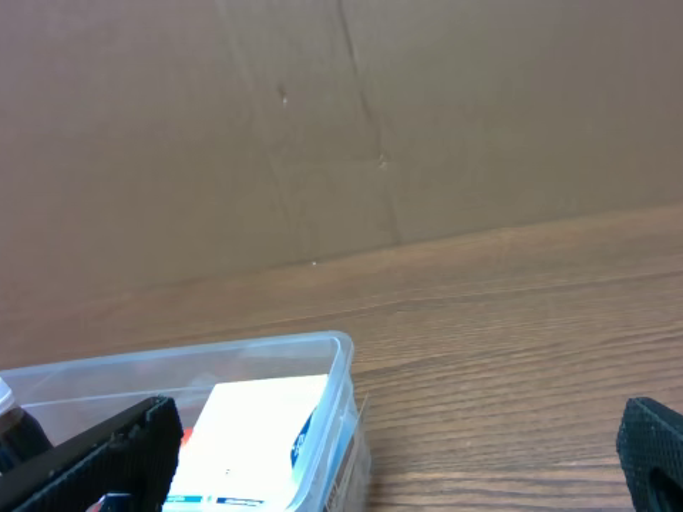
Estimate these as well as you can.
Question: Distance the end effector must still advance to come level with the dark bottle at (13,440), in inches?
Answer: The dark bottle at (13,440) lies ahead of the gripper tips, along the gripper axis, by 6.4 in.

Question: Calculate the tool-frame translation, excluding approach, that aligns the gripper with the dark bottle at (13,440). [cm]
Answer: The alignment correction needed for the dark bottle at (13,440) in the end effector's frame is 26.5 cm left and 17.8 cm down.

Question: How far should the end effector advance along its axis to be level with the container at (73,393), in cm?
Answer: Along the tool axis, the container at (73,393) sits beyond the tool tip by 21.7 cm.

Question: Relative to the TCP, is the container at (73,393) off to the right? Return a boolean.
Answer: false

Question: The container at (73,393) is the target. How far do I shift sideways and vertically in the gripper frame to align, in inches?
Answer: The sideways and vertical offset from the gripper's axis to the container at (73,393) is 10.3 in left and 7.3 in down.

